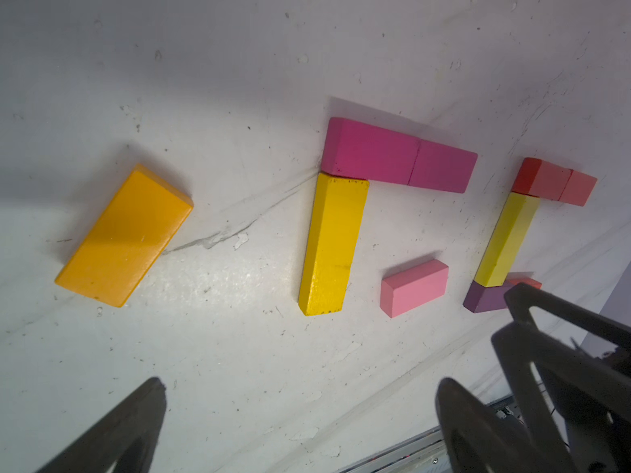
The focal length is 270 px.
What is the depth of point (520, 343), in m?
0.12
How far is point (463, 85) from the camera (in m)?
0.18
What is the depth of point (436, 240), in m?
0.23
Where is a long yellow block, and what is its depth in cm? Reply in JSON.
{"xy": [518, 211], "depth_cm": 24.8}
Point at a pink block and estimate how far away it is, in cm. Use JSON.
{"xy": [413, 287], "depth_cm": 22.5}
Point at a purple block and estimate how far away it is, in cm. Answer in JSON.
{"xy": [484, 298], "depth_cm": 27.7}
